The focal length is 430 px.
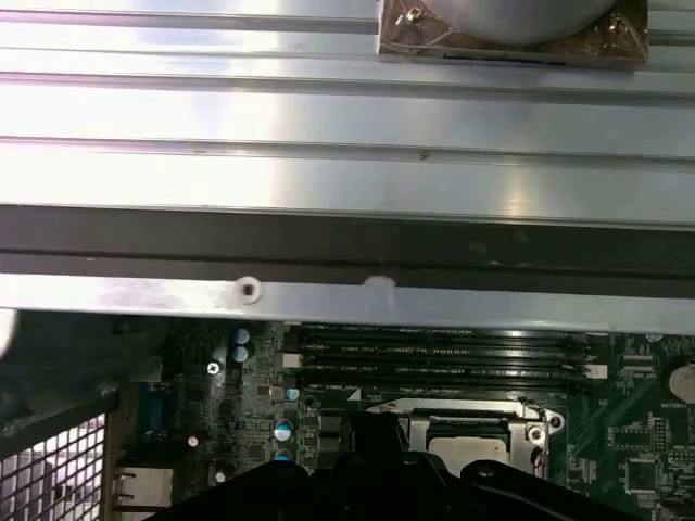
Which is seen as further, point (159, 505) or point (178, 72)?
point (178, 72)

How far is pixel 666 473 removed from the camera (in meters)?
0.218

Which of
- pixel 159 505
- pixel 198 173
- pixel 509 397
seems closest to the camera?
pixel 159 505

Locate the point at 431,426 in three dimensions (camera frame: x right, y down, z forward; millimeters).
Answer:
(43, 80, 215)

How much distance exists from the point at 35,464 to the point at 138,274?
0.114 m

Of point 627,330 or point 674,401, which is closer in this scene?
point 627,330

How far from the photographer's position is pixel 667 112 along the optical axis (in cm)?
25.8

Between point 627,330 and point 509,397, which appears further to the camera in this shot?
point 509,397

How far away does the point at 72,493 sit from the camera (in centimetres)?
16.1

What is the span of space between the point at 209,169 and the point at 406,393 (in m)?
0.170

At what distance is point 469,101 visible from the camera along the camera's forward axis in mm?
259

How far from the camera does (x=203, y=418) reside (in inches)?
8.60

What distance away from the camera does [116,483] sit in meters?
0.188

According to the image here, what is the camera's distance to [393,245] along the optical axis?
76mm

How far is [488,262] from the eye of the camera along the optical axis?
0.075 m

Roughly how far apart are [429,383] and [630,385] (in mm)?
105

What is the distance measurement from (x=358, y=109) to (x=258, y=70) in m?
0.065

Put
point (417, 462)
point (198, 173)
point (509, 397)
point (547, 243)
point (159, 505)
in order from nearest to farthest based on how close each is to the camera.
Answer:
1. point (547, 243)
2. point (417, 462)
3. point (159, 505)
4. point (509, 397)
5. point (198, 173)

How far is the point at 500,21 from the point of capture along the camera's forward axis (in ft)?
0.775

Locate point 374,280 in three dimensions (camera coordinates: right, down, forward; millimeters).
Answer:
(5, 3, 76)

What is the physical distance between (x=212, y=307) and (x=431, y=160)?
21.0cm

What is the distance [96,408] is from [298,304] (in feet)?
0.481

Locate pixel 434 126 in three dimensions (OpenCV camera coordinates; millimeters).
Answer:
(54, -83, 258)
